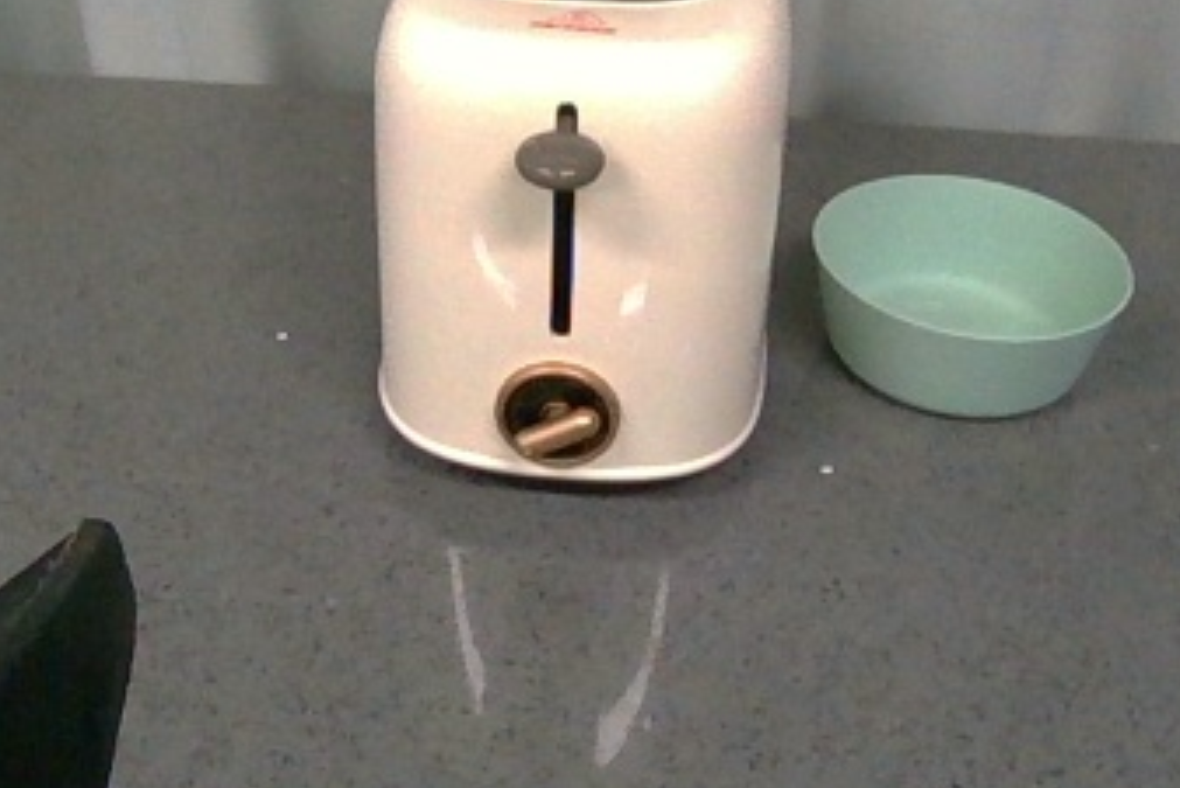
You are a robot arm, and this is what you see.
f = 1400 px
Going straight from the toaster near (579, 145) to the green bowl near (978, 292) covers 10.7in.
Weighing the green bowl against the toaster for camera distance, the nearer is the toaster.
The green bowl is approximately 4.5in in width.
